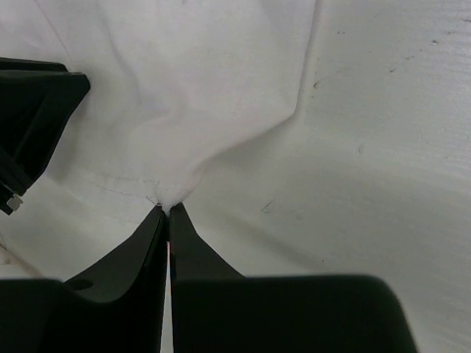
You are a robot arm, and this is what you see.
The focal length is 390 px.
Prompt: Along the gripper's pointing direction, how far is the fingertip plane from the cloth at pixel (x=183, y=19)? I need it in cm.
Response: roughly 11.1 cm

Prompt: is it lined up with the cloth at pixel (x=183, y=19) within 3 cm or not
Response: yes

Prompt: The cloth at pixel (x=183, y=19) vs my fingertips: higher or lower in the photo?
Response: higher

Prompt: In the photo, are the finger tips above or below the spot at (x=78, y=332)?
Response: above

